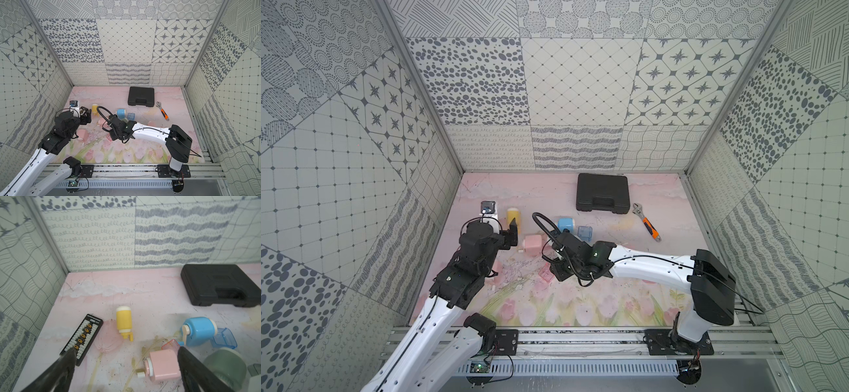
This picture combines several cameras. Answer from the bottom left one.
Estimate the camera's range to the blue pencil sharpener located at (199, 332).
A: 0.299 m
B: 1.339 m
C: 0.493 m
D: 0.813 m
A

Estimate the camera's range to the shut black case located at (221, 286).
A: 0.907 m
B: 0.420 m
B

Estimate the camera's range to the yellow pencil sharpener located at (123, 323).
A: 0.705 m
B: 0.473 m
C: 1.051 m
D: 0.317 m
D

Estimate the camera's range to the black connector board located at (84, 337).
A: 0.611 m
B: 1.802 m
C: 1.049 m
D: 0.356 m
D

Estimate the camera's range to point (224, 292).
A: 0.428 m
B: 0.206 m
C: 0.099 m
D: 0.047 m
A

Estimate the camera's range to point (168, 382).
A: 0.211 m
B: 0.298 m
B

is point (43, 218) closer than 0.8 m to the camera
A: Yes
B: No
A

